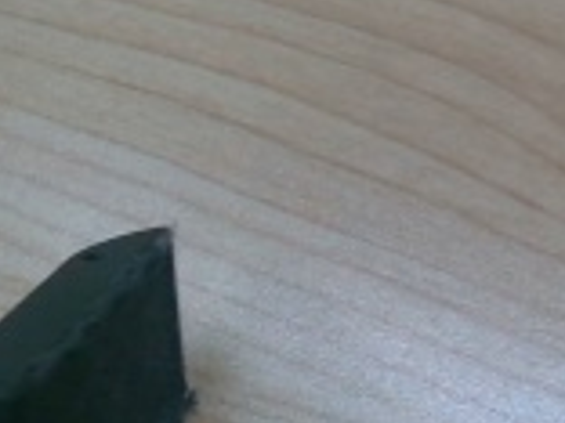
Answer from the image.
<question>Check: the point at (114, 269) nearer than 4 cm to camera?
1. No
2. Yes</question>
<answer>1</answer>
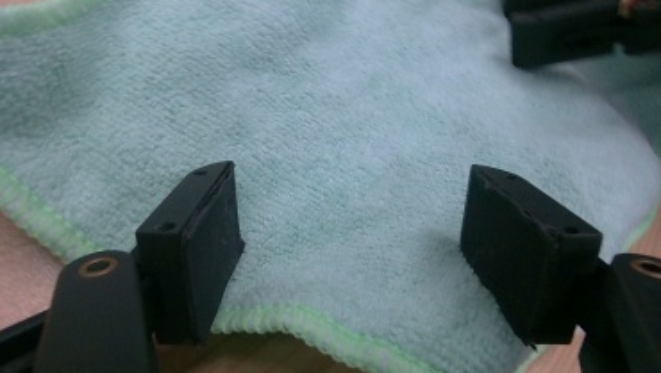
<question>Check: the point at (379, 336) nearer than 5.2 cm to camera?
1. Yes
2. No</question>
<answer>2</answer>
